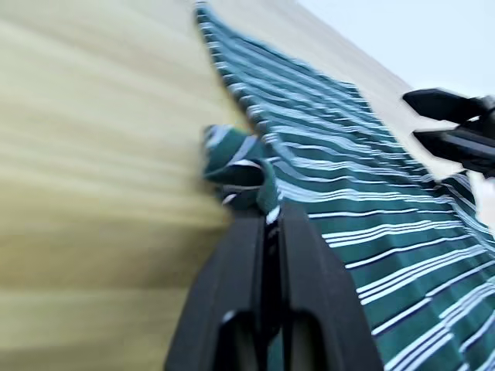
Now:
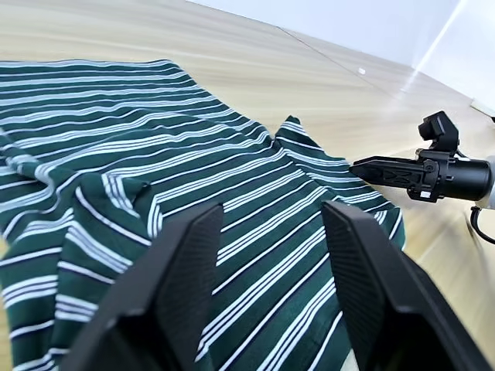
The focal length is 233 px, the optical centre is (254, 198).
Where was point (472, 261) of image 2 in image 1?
out of view
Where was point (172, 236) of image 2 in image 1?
on the gripper
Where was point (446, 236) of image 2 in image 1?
out of view
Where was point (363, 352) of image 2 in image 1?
on the gripper
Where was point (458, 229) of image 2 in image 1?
out of view
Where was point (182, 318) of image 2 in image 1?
on the gripper
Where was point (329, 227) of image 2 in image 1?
on the gripper
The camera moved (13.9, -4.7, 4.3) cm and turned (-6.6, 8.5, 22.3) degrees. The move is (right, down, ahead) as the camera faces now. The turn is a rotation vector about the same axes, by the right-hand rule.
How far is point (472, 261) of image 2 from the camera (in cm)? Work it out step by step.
In image 1: out of view, so can't triangulate
Depth by eye ≈ 27.5 cm
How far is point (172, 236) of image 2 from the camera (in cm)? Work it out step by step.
In image 1: it moves with the camera, so can't triangulate
Depth by eye ≈ 6.9 cm
